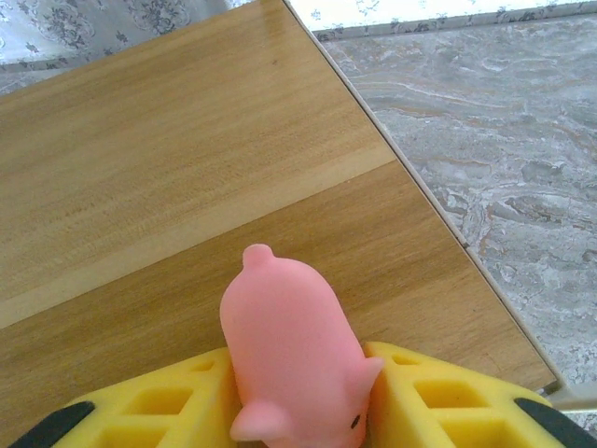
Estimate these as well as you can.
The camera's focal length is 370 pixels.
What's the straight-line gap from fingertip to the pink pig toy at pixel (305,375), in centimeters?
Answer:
2
